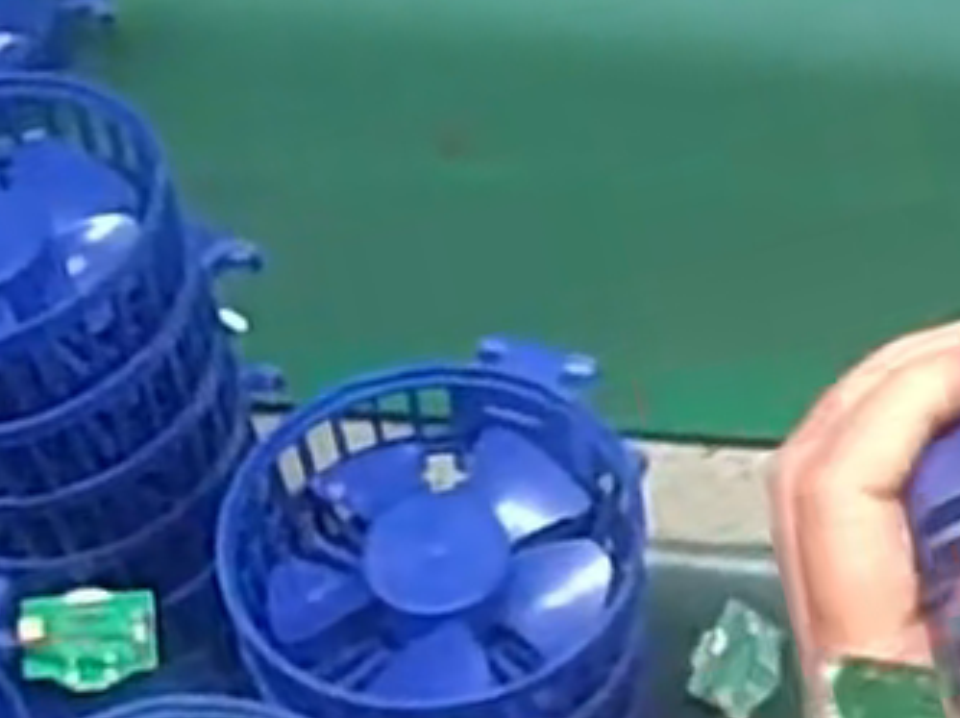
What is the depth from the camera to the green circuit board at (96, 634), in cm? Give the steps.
Edges: (15, 642), (159, 643)
True span parallel to the image plane ≈ 3.5 cm
Apparent span = √((159 - 15)² + (643 - 642)²) = 144 px
Focal length ≈ 1930 px
Depth = focal length · true span / apparent span = 1930 · 3.5 / 144 = 46.9 cm
